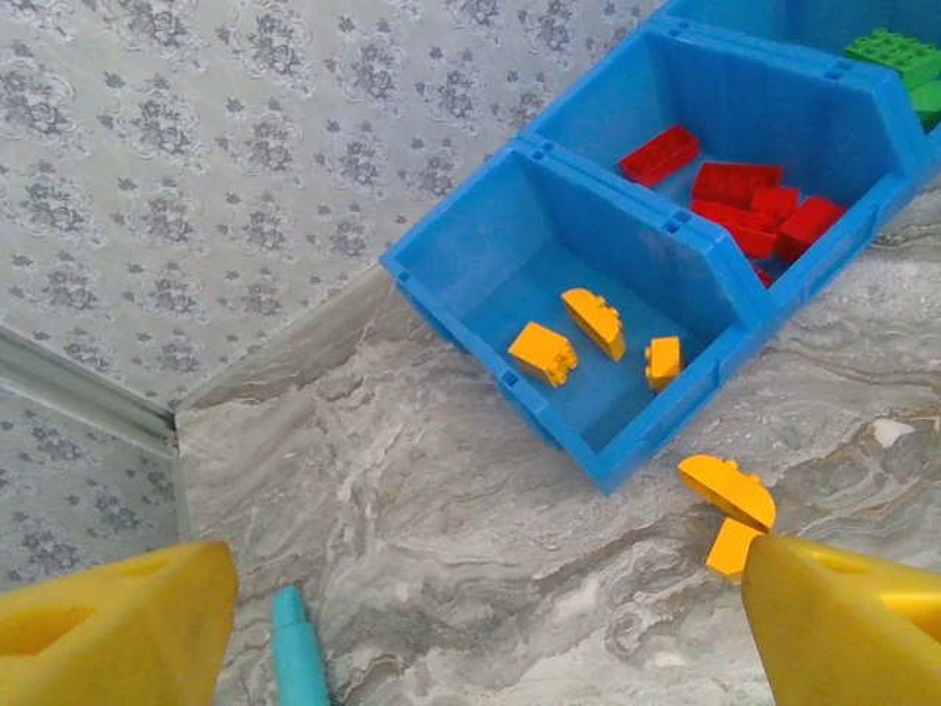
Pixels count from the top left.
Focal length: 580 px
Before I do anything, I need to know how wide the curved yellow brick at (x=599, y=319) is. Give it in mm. ~27 mm
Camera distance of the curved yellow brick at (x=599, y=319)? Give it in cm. ~44.8 cm
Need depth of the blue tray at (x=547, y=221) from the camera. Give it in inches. ~20.9 in
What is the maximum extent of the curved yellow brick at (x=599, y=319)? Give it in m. ~0.064 m
